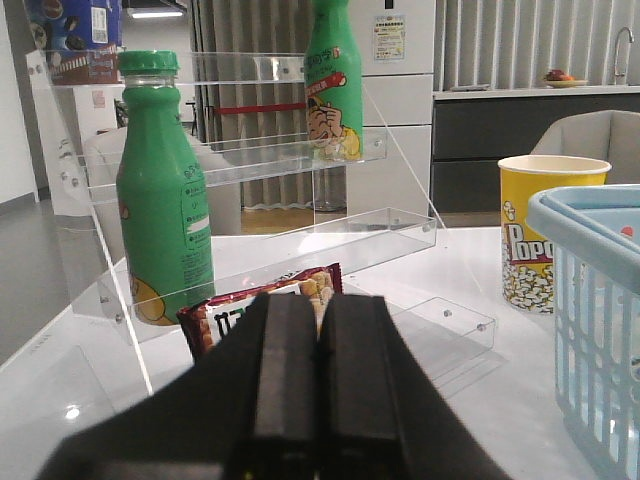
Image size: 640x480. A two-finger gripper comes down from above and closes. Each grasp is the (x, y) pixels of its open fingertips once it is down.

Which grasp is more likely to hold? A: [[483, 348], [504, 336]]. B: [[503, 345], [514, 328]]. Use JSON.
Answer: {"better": "A", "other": "slips"}

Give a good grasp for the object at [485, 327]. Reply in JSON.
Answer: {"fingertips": [[459, 330], [513, 348]]}

